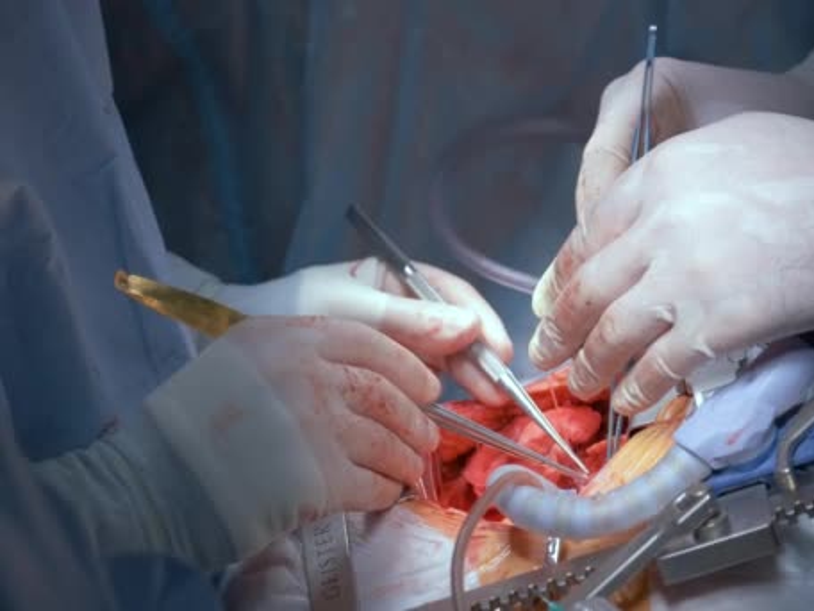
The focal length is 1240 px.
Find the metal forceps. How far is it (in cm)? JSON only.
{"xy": [636, 152], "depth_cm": 63.3}
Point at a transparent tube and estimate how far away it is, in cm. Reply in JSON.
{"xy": [604, 504], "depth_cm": 50.5}
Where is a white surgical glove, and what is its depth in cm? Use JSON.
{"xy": [773, 243], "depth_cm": 53.5}
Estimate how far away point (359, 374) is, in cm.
54.0
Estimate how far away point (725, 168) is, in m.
0.554
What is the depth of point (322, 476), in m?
0.502
